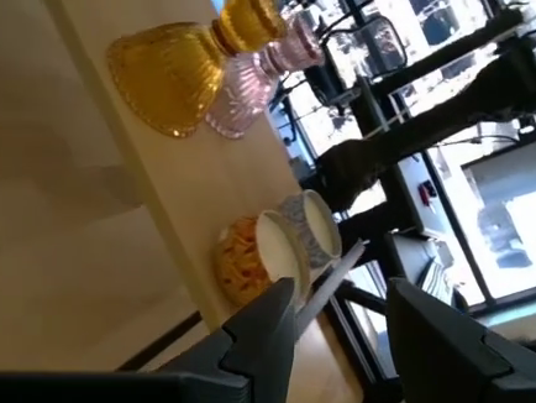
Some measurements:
how far is the bowl at x=262, y=254 in front of gripper along the direction its pointing -> Something like 10.8 centimetres.
Check whether the bowl at x=262, y=254 lies right of the TCP. Return a boolean. -> False
What forward distance along the gripper's axis separates the fingertips from the blue-patterned candle cup? -> 18.8 centimetres more.
